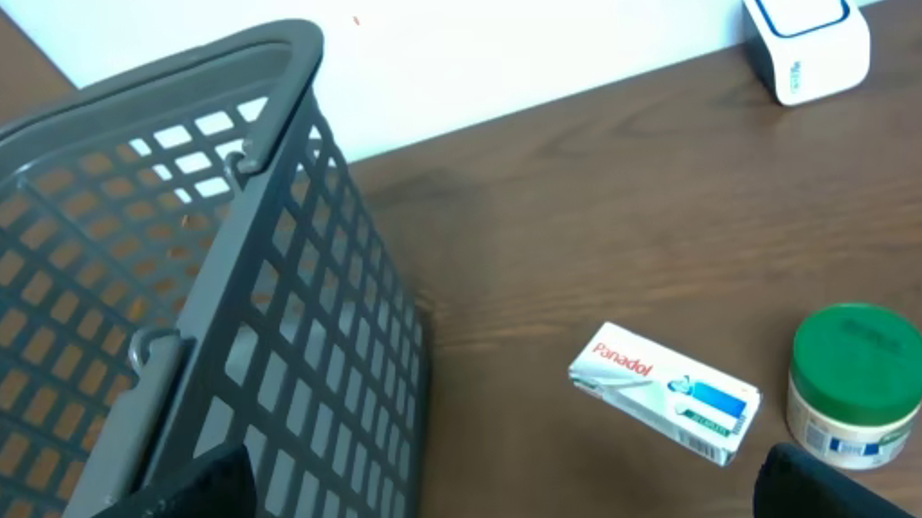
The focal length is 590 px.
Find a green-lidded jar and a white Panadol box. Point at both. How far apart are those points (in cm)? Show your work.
Green-lidded jar: at (859, 365), depth ≈ 30.7 cm
White Panadol box: at (664, 387), depth ≈ 39.2 cm
Gap in the image plane ≈ 8.5 cm
Depth gap = 39.2 - 30.7 = 8.5 cm
Total distance = √(gap in the image plane² + depth gap²) = √(8.5² + 8.5²) = 12.0 cm
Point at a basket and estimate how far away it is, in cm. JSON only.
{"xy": [98, 318], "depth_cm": 45.8}
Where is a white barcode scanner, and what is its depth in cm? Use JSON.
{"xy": [809, 33], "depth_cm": 54.1}
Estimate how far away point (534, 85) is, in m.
0.703
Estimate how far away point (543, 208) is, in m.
0.589
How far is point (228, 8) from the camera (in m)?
0.622
